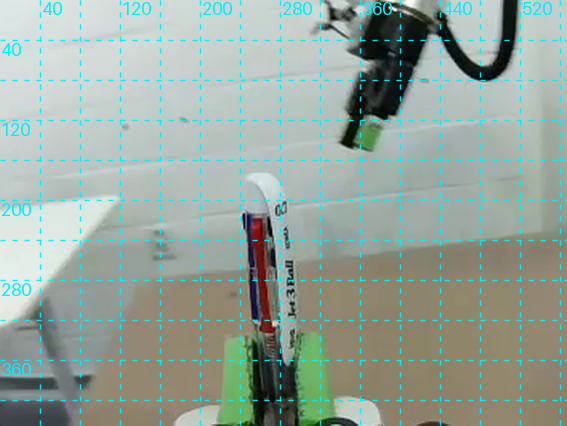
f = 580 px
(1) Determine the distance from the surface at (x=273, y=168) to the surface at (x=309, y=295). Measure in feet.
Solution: 3.5
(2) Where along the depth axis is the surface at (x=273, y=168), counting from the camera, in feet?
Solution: 5.7
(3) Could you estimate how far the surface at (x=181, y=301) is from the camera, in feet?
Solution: 2.4
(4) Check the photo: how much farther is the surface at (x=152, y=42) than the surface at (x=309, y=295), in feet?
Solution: 3.0
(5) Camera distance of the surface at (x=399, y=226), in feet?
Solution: 5.9
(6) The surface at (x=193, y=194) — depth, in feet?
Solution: 5.8
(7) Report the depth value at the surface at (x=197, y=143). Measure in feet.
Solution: 5.6
